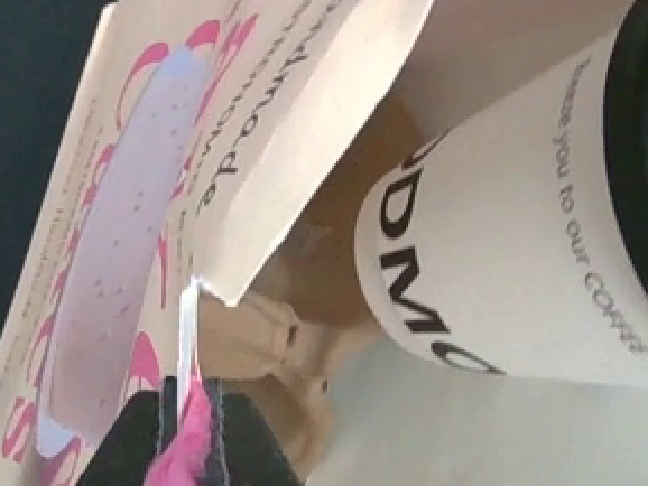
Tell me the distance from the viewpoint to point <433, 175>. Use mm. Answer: roughly 233 mm
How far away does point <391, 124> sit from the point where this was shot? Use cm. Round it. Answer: roughly 31 cm
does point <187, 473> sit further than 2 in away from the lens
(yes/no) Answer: yes
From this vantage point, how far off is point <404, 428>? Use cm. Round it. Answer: roughly 37 cm
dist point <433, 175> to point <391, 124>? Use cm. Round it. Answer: roughly 8 cm
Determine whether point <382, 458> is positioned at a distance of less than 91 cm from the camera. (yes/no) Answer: yes
